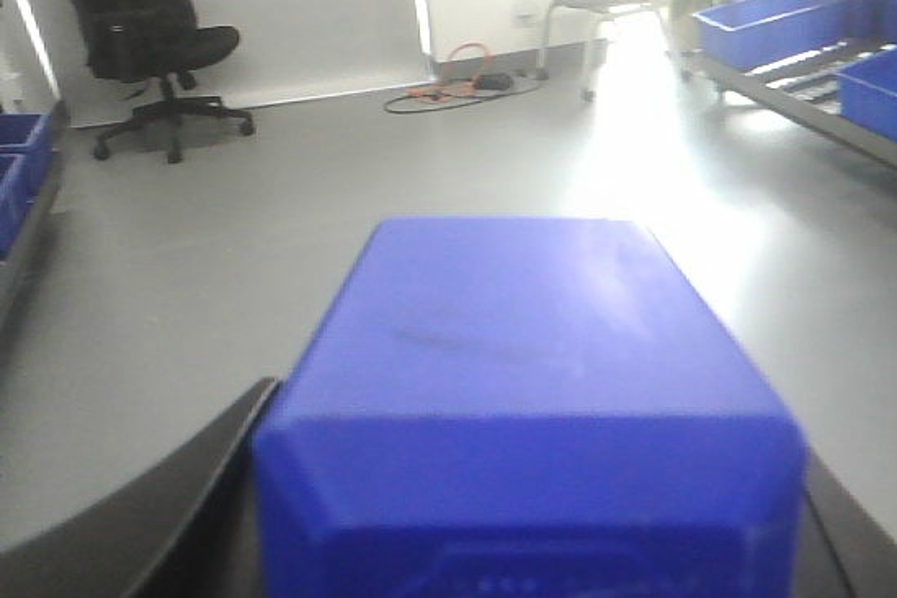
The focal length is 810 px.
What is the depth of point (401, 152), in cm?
315.6
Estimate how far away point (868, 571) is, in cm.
8.1
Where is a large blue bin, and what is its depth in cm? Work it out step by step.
Pixel: (528, 466)
Edge pixels: (255, 461), (803, 461)
Size in the image = 803 − 255 = 548 px
Physical size ≈ 4.8 cm
Depth = focal length × physical size ÷ size in the image = 810 × 4.8 ÷ 548 = 7.1 cm
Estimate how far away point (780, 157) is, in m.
2.791
